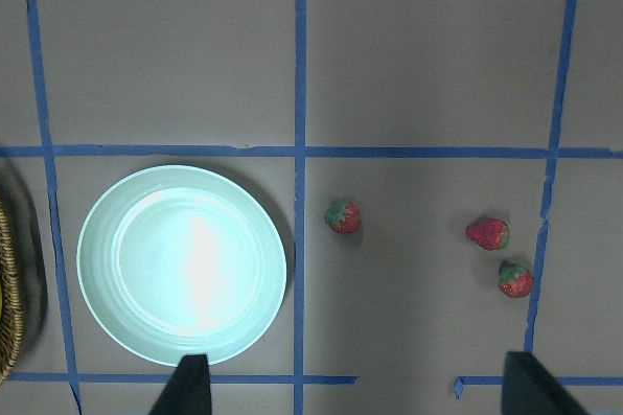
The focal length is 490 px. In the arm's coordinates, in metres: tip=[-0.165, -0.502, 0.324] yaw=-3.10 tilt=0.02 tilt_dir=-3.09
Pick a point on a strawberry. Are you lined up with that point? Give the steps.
Strawberry: at (343, 214)
Spot straight below the gripper: (333, 225)
Error right in the image: about 0.008 m
Error up in the image: about 0.010 m
Image right, in the arm's axes = (cos(yaw), sin(yaw)) = (cos(-3.10), sin(-3.10)) = (-0.999, -0.042)
Image up, in the arm's axes = (-sin(yaw), cos(yaw)) = (0.042, -0.999)
Move = error right * image right + error up * image up = 0.008 * (-0.999, -0.042) + 0.010 * (0.042, -0.999) = (-0.008, -0.010) m
Goal = tip + move = (-0.165, -0.502) + (-0.008, -0.010) = (-0.173, -0.512) m
Distance to move = sqrt((-0.008)^2 + (-0.010)^2) = 0.013 m
Lined up (within 0.02 m)? 0.013 < 0.02, so yes
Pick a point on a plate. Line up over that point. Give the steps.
Plate: at (182, 260)
Spot straight below the gripper: (333, 225)
Error right in the image: about -0.148 m
Error up in the image: about -0.036 m
Image right, in the arm's axes = (cos(yaw), sin(yaw)) = (cos(-3.10), sin(-3.10)) = (-0.999, -0.042)
Image up, in the arm's axes = (-sin(yaw), cos(yaw)) = (0.042, -0.999)
Move = error right * image right + error up * image up = -0.148 * (-0.999, -0.042) + (-0.036) * (0.042, -0.999) = (0.146, 0.042) m
Goal = tip + move = (-0.165, -0.502) + (0.146, 0.042) = (-0.019, -0.460) m
Distance to move = sqrt(0.146^2 + 0.042^2) = 0.152 m
Lined up before the move (within 0.02 m)? 0.152 >= 0.02, so no
